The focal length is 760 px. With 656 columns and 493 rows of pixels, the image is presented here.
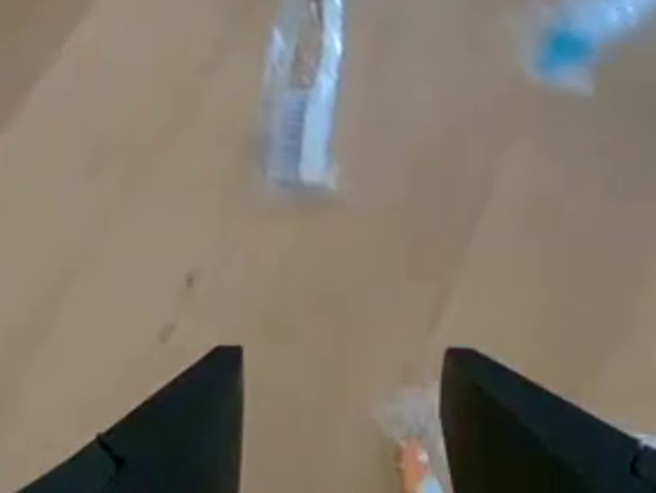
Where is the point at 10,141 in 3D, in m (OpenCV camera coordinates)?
(-0.095, -0.031, 0.217)

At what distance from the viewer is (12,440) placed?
0.610 feet

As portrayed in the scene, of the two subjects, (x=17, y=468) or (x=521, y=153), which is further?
(x=521, y=153)

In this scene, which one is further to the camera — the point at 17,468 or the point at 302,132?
the point at 302,132

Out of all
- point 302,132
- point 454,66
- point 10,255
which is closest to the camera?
point 10,255

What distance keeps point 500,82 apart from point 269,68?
74 millimetres

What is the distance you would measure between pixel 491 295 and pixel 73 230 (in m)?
0.120

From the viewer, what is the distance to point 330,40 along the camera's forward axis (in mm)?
240

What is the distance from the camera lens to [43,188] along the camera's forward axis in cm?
21.3

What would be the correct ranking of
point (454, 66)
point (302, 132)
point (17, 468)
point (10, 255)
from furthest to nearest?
point (454, 66) > point (302, 132) > point (10, 255) > point (17, 468)

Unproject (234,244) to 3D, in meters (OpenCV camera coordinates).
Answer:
(-0.027, -0.001, 0.214)

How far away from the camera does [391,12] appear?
253mm

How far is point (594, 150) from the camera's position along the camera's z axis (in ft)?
0.795

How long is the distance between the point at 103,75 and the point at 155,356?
9.1 cm

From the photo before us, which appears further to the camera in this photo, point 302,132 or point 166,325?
point 302,132

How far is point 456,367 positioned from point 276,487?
0.104m

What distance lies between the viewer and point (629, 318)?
221 mm

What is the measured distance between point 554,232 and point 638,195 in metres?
0.031

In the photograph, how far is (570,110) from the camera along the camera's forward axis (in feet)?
0.809

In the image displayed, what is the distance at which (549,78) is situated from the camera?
25.1cm

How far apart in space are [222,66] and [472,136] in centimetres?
8.1

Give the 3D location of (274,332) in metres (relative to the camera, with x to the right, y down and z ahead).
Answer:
(-0.015, 0.024, 0.206)

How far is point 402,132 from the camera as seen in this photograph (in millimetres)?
236
